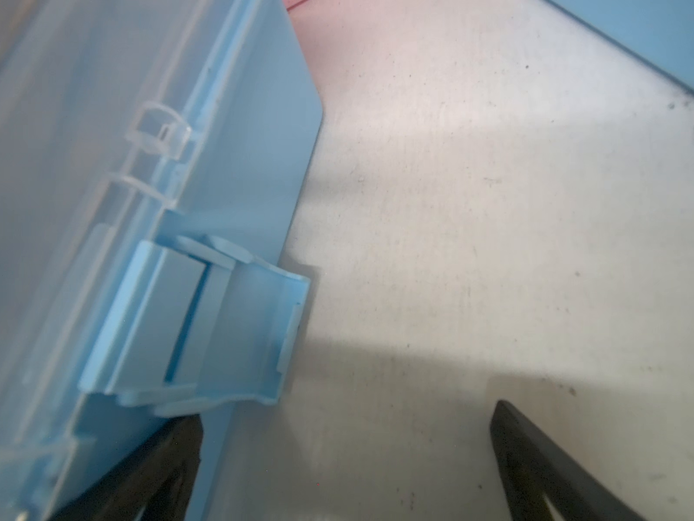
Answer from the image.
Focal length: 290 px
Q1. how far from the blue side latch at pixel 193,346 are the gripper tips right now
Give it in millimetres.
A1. The fingertips are 51 millimeters from the blue side latch at pixel 193,346.

